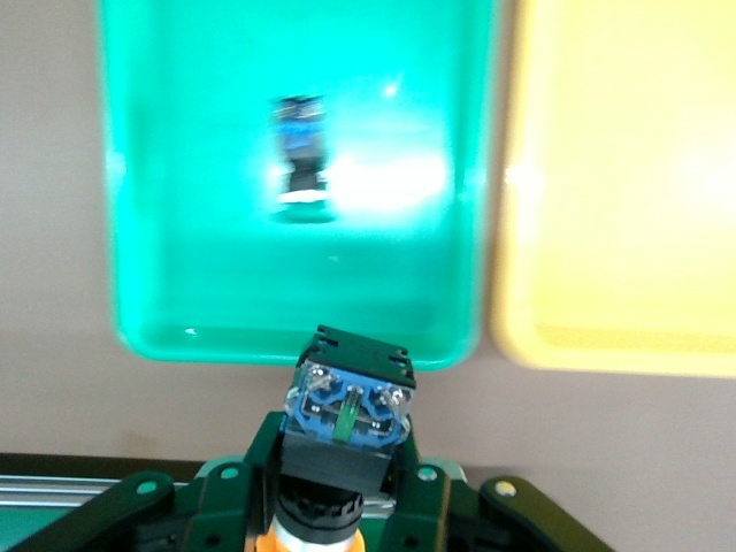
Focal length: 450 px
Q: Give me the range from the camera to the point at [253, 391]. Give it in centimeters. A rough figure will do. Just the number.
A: 34
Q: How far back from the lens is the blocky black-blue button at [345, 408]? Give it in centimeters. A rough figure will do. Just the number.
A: 13
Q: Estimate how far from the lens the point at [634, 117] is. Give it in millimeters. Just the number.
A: 312
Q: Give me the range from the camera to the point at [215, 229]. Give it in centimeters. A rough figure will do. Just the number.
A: 33
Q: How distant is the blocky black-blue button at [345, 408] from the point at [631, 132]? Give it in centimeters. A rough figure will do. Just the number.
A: 30
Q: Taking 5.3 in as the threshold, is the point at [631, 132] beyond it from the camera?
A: Yes.
